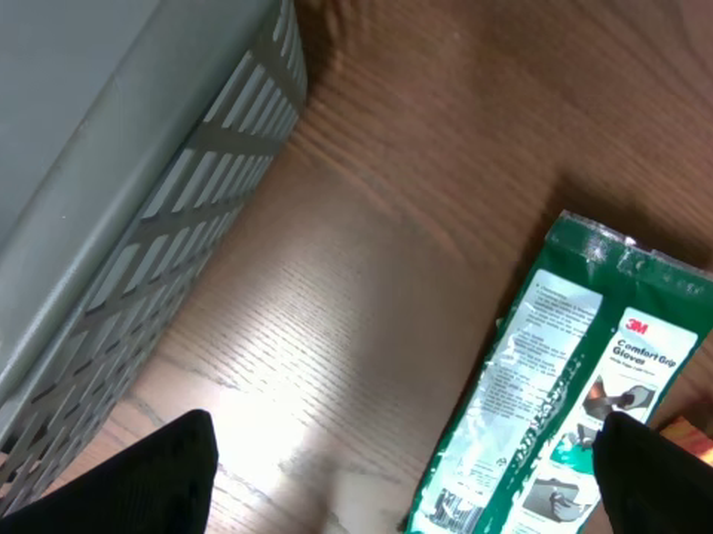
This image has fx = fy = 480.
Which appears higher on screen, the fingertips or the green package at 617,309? In the camera image, the green package at 617,309 appears higher than the fingertips.
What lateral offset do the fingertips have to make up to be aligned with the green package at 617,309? I'd say 153 mm to the right.
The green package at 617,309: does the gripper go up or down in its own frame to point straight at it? It's down in the gripper's frame.
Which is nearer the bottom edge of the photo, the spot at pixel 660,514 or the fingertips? The spot at pixel 660,514 is closer to the bottom edge than the fingertips.
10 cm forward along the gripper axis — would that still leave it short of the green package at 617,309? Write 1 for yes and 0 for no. 1
